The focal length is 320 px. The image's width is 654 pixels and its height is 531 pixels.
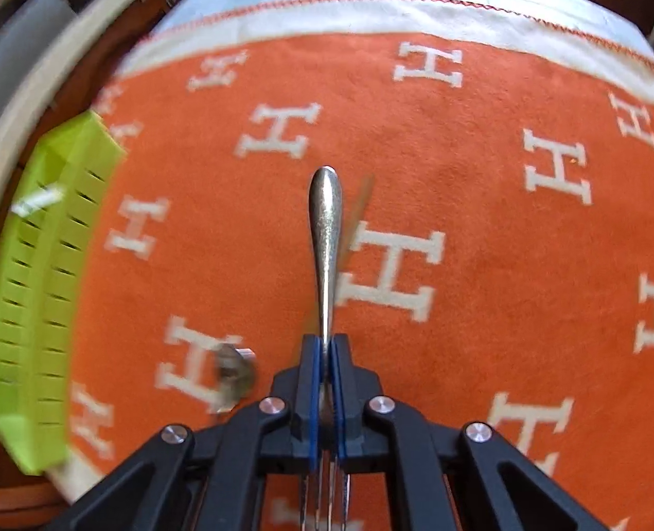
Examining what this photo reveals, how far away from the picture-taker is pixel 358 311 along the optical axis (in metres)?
0.146

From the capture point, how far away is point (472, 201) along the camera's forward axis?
147 mm

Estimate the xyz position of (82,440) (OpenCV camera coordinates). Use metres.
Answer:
(-0.189, 0.138, 0.160)

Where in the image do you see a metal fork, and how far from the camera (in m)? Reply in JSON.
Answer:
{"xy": [325, 226], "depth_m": 0.130}

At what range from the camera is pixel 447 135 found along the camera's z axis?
6.27 inches

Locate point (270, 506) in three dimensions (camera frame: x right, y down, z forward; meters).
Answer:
(-0.029, 0.125, 0.127)

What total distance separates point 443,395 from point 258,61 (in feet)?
0.865

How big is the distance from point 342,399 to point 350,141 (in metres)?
0.141

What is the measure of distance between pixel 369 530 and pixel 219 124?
26.7cm

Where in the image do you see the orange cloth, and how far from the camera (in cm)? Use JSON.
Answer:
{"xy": [477, 175], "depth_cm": 15.0}

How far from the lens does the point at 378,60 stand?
0.186 metres

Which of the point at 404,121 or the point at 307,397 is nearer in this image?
the point at 307,397

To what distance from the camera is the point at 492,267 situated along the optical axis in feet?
0.448

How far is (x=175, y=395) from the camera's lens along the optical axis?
0.154 m

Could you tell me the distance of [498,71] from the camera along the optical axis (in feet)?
0.539

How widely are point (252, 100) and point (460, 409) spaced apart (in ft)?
0.754

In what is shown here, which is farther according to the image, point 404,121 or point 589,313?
point 404,121

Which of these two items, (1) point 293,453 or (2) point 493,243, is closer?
(1) point 293,453

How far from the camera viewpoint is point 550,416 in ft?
0.361
